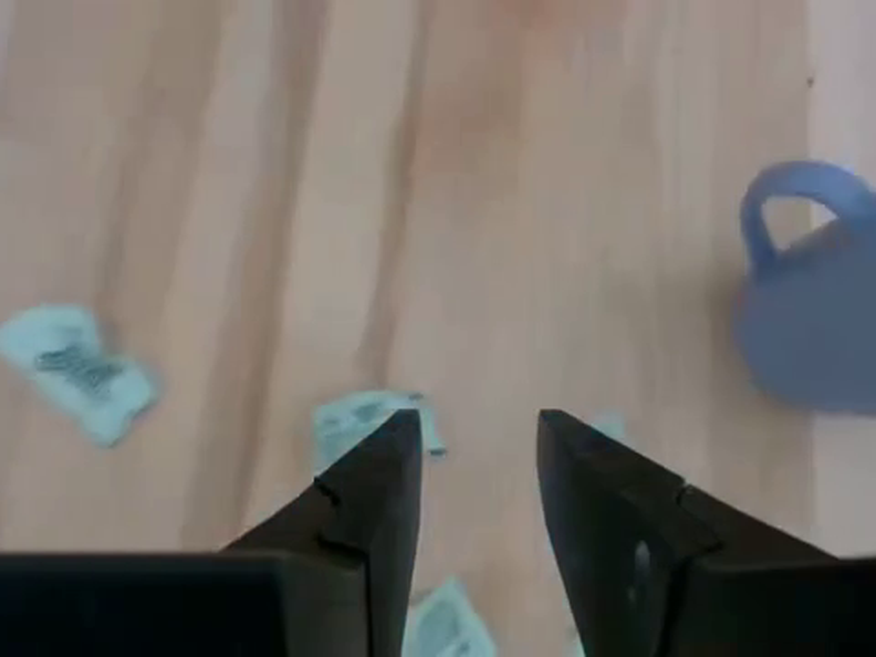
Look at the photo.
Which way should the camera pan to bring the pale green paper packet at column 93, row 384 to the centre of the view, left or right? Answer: Left.
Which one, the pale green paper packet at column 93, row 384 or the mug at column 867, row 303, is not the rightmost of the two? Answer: The pale green paper packet.
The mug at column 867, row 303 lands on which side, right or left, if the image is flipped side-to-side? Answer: Left.
